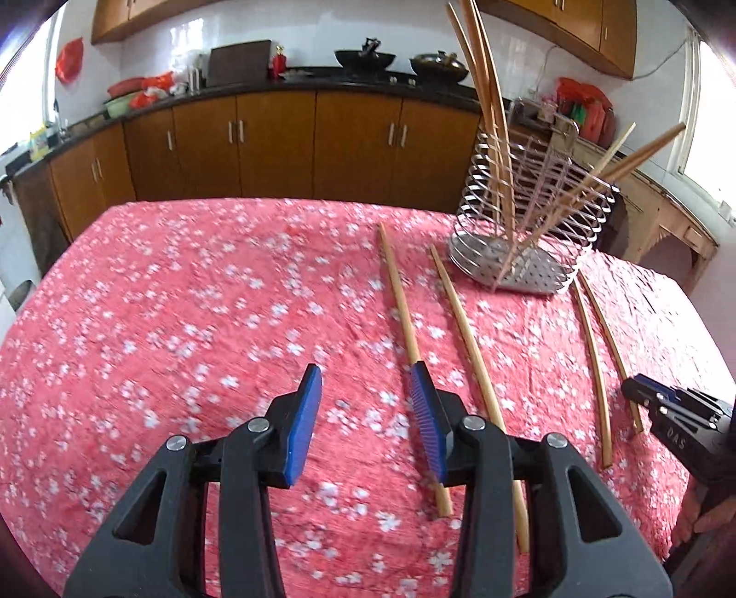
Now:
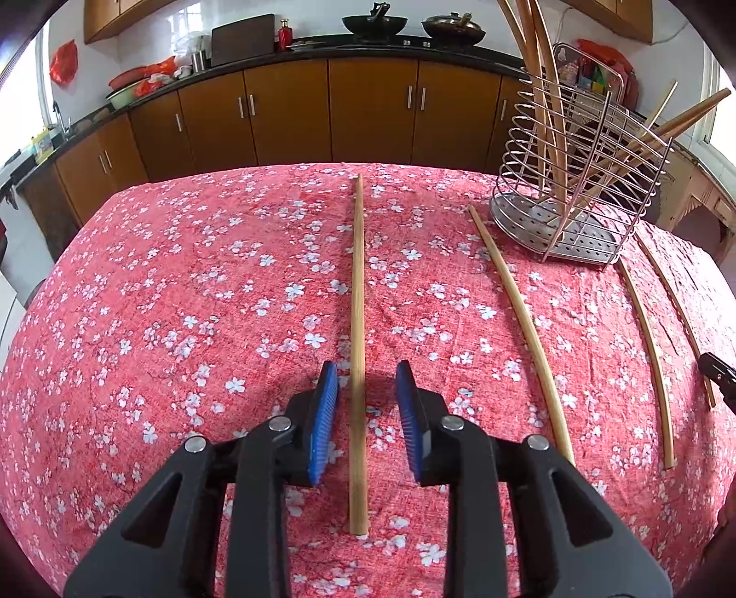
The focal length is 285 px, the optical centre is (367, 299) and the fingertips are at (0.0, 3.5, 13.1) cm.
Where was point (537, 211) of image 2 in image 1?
[491, 248]
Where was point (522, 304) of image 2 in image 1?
[467, 326]
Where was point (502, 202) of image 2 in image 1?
[457, 241]
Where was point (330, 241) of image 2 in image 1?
[309, 271]
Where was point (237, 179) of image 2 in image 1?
[229, 208]
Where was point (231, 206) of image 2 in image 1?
[225, 233]
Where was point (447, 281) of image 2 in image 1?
[405, 306]
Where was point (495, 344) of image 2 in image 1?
[442, 357]
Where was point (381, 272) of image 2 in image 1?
[350, 298]
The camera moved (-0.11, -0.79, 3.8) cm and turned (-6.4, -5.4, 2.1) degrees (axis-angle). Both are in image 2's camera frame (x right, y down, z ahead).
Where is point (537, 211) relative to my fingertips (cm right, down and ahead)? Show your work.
Match in image 1: (491, 248)
Lens distortion: too large to triangulate
Estimated depth: about 21.4 cm
Right of the camera: about 15.4 cm
Down from the camera: about -7.9 cm
From the fingertips = (right, down, depth) - fingertips = (15.4, -7.9, 21.4) - (0.0, 3.5, 13.1) = (15.4, -11.4, 8.3) cm
If I closed now, would that point be between the fingertips? no
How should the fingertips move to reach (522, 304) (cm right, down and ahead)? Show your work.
Match in image 1: (467, 326)
Lens distortion: too large to triangulate
Estimated depth: about 15.1 cm
Right of the camera: about 9.2 cm
Down from the camera: about 0.3 cm
From the fingertips = (right, down, depth) - fingertips = (9.2, 0.3, 15.1) - (0.0, 3.5, 13.1) = (9.2, -3.2, 2.0) cm
If I closed now, would that point be between the fingertips? no
